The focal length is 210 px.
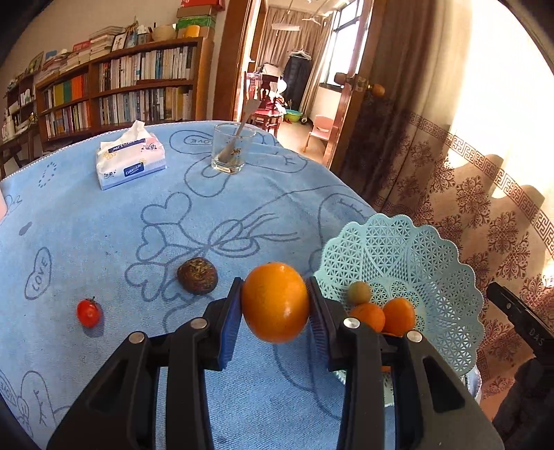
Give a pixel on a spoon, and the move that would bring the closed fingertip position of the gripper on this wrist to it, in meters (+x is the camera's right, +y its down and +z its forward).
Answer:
[240,127], offset (-0.063, -0.219, 0.228)

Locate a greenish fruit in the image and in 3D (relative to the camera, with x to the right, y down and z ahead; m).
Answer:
(359,293), at (0.085, 0.065, 0.195)

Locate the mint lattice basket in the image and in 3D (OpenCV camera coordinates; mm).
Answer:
(432, 262), at (203, 45, 216)

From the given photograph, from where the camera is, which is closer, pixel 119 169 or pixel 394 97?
pixel 119 169

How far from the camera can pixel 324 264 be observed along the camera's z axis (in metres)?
0.20

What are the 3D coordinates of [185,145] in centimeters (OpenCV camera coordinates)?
(-19.0, -17.6, 40.2)

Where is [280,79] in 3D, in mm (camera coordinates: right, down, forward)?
(82, -2049, 2426)

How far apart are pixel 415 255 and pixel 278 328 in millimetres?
225

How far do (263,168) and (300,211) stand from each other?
12.6 cm

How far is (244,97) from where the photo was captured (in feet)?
7.47

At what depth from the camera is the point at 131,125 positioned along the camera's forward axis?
1.00 meters

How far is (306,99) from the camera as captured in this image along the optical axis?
3826 millimetres

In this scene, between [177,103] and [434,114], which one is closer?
[434,114]

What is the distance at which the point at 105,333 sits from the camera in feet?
0.44

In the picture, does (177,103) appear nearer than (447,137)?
No

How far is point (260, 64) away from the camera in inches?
147.51

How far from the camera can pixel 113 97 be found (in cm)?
88.0

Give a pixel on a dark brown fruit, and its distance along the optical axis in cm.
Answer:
(197, 276), 18.6 cm

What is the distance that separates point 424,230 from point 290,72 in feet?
15.04

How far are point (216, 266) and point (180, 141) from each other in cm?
33.0

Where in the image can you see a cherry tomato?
[89,312]

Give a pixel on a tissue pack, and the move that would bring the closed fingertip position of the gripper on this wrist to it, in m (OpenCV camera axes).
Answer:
(129,160), offset (-0.234, -0.144, 0.143)

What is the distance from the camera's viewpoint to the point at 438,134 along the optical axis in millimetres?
580
